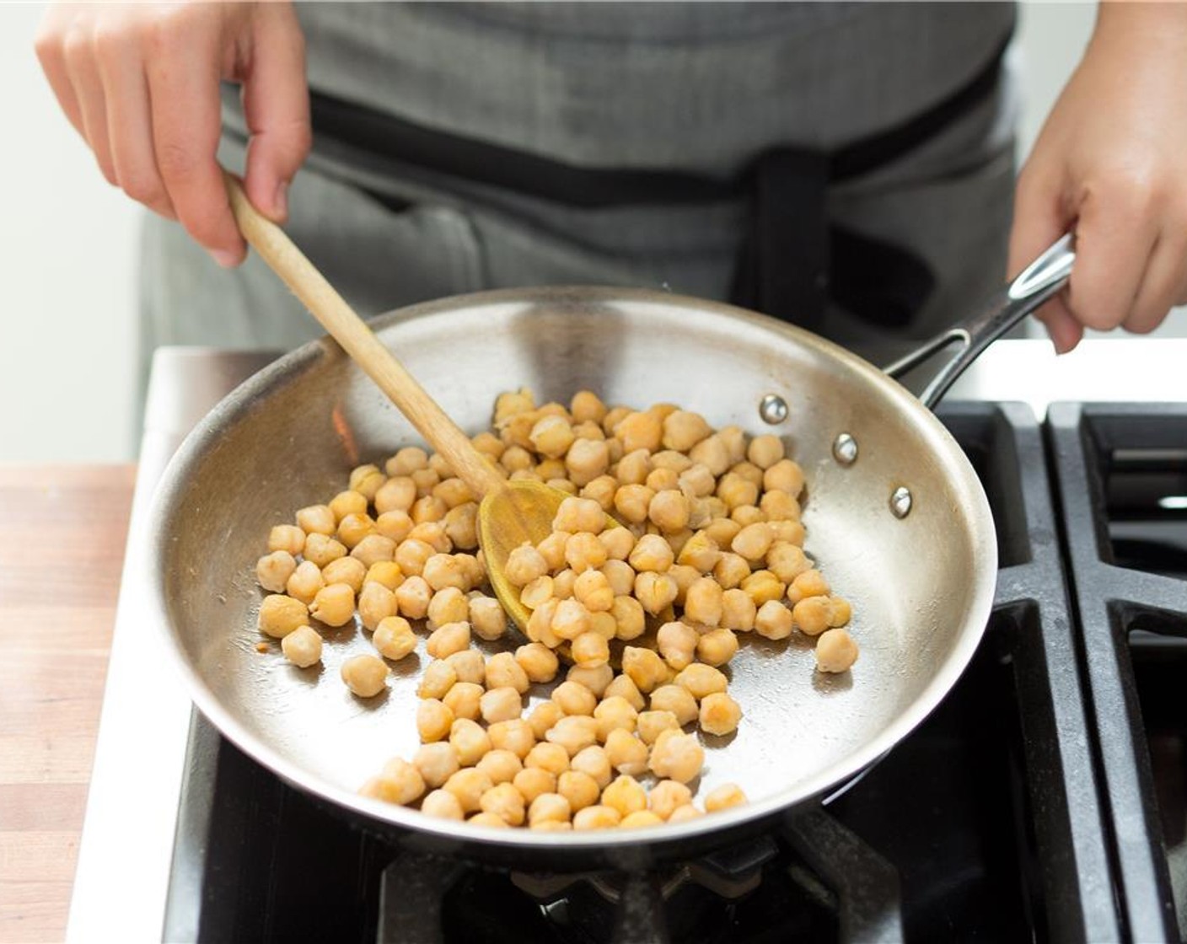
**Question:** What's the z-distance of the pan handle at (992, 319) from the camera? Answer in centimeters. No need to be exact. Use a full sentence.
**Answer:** The distance between the camera and the pan handle at (992, 319) comes out to 73 centimeters.

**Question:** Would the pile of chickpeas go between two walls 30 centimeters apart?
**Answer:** yes

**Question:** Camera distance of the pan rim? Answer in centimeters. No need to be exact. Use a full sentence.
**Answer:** The estimated depth of the pan rim from the camera is 59 centimeters.

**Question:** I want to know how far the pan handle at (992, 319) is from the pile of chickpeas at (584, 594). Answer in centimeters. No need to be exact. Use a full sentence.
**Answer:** The estimated distance from the pile of chickpeas at (584, 594) to the pan handle at (992, 319) is 16 centimeters.

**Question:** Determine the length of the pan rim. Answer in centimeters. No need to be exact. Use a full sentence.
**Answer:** The longest side of the pan rim is approximately 24 centimeters.

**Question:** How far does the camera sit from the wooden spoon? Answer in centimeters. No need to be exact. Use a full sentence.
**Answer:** The depth of the wooden spoon is 73 centimeters.

